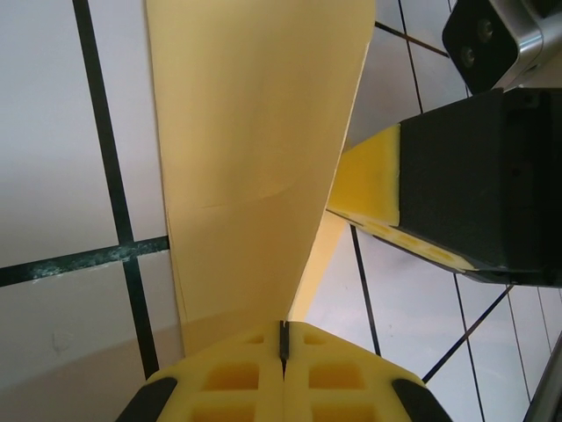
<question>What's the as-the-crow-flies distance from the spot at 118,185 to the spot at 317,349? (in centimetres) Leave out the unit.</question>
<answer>6.6</answer>
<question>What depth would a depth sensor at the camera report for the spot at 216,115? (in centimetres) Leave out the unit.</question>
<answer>11.6</answer>
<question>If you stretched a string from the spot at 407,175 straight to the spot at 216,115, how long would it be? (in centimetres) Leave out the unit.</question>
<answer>6.6</answer>
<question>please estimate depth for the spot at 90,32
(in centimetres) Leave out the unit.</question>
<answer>9.3</answer>
